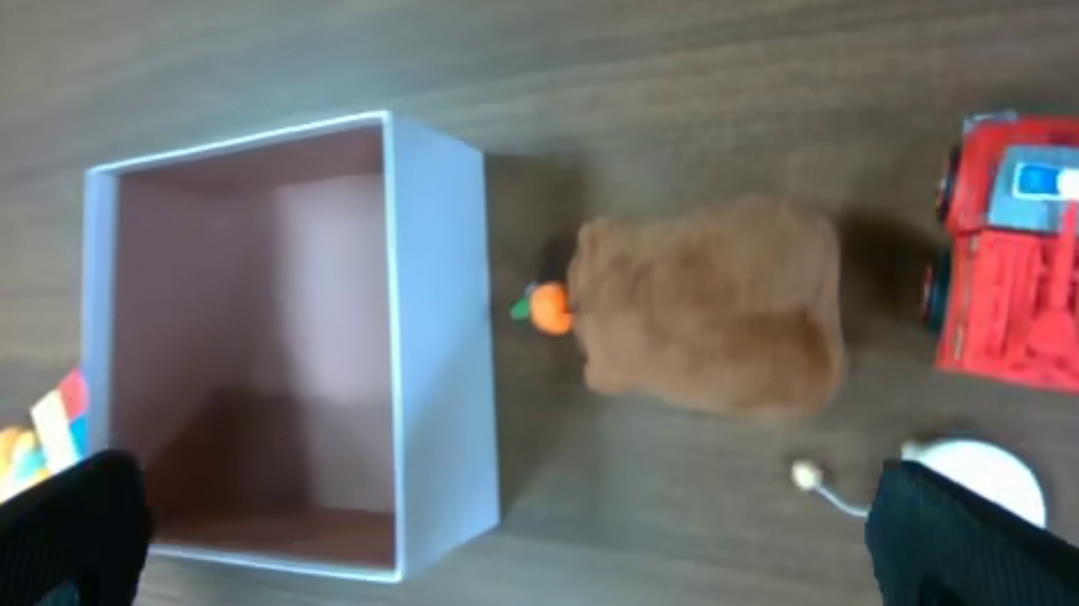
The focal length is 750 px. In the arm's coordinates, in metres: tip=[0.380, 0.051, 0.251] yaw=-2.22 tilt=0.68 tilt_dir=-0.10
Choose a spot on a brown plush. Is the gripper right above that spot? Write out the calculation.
Brown plush: pixel (706, 286)
Going straight down, the gripper lands at: (716, 385)
Offset right in the picture ≈ -0.002 m
Offset up in the picture ≈ 0.035 m
Picture right, in the arm's axes = (cos(yaw), sin(yaw)) = (cos(-2.22), sin(-2.22)) = (-0.605, -0.797)
Picture up, in the arm's axes = (-sin(yaw), cos(yaw)) = (0.797, -0.605)
Move = offset right × picture right + offset up × picture up = -0.002 × (-0.605, -0.797) + 0.035 × (0.797, -0.605) = (0.029, -0.020) m
Target = tip + move = (0.380, 0.051) + (0.029, -0.020) = (0.409, 0.031) m
Length of the move = √(0.029² + (-0.020)²) = 0.035 m
Lined up (within 0.02 m)? 0.035 ≥ 0.02, so no
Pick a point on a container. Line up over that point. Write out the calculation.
Container: pixel (291, 351)
Going straight down, the gripper lands at: (716, 385)
Offset right in the picture ≈ -0.253 m
Offset up in the picture ≈ 0.005 m
Picture right, in the arm's axes = (cos(yaw), sin(yaw)) = (cos(-2.22), sin(-2.22)) = (-0.605, -0.797)
Picture up, in the arm's axes = (-sin(yaw), cos(yaw)) = (0.797, -0.605)
Move = offset right × picture right + offset up × picture up = -0.253 × (-0.605, -0.797) + 0.005 × (0.797, -0.605) = (0.157, 0.199) m
Target = tip + move = (0.380, 0.051) + (0.157, 0.199) = (0.537, 0.250) m
Length of the move = √(0.157² + 0.199²) = 0.253 m
Already lined up (within 0.02 m)? 0.253 ≥ 0.02, so no
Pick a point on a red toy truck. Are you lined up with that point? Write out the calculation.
Red toy truck: pixel (1034, 282)
Going straight down, the gripper lands at: (716, 385)
Offset right in the picture ≈ 0.100 m
Offset up in the picture ≈ 0.034 m
Picture right, in the arm's axes = (cos(yaw), sin(yaw)) = (cos(-2.22), sin(-2.22)) = (-0.605, -0.797)
Picture up, in the arm's axes = (-sin(yaw), cos(yaw)) = (0.797, -0.605)
Move = offset right × picture right + offset up × picture up = 0.100 × (-0.605, -0.797) + 0.034 × (0.797, -0.605) = (-0.033, -0.100) m
Target = tip + move = (0.380, 0.051) + (-0.033, -0.100) = (0.347, -0.049) m
Length of the move = √((-0.033)² + (-0.100)²) = 0.105 m
Lined up (within 0.02 m)? 0.105 ≥ 0.02, so no
